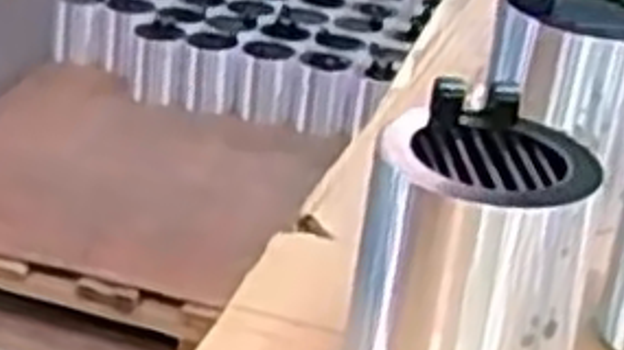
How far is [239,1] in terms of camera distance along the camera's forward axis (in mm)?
2574

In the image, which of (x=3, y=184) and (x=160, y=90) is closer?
(x=3, y=184)

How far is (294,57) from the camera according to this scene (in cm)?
233.6

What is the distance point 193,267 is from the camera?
1813 mm

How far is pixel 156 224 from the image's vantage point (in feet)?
6.350

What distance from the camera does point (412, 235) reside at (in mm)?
527

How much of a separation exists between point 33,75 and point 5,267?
0.671 metres

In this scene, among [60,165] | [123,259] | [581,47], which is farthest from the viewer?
[60,165]

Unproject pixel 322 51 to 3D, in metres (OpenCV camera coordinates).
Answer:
(0.018, -0.209, 2.347)

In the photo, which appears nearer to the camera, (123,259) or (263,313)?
(263,313)

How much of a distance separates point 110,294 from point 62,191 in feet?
0.813

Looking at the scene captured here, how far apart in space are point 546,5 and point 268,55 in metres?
1.638

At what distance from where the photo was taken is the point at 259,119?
2.404 metres

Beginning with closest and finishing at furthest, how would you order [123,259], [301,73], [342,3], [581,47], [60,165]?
[581,47] < [123,259] < [60,165] < [301,73] < [342,3]

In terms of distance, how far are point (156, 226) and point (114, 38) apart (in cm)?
60.2

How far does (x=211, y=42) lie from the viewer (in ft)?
7.727

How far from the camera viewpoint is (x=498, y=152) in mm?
566

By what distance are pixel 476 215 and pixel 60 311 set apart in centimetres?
138.3

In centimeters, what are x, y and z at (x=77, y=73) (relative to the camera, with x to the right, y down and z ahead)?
(-40.8, -17.7, 240.1)

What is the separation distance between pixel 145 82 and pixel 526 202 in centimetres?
192.6

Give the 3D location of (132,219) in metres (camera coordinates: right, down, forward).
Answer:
(-0.251, 0.063, 1.941)

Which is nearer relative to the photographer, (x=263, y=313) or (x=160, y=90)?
(x=263, y=313)

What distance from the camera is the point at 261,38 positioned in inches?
92.76
